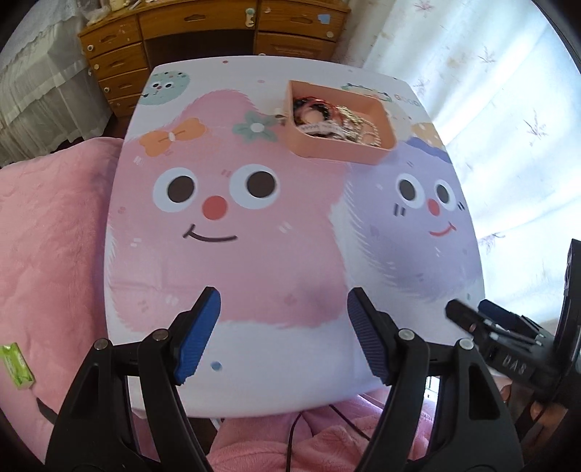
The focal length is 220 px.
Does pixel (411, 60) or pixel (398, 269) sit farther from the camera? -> Of the pair pixel (411, 60) and pixel (398, 269), the one farther out is pixel (411, 60).
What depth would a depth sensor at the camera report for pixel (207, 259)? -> Relative to the camera, pixel (207, 259) sits at a depth of 26.5cm.
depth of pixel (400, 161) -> The range from the camera to pixel (400, 161) is 36.4cm.
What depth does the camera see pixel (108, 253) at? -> The depth at pixel (108, 253) is 24.1cm.
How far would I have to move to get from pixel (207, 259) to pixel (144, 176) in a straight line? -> The real-world distance between pixel (207, 259) and pixel (144, 176) is approximately 16.5cm.
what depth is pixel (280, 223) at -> Looking through the camera, pixel (280, 223) is about 29.3cm away.
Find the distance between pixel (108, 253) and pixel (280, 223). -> Pixel (108, 253) and pixel (280, 223) are 25.2cm apart.
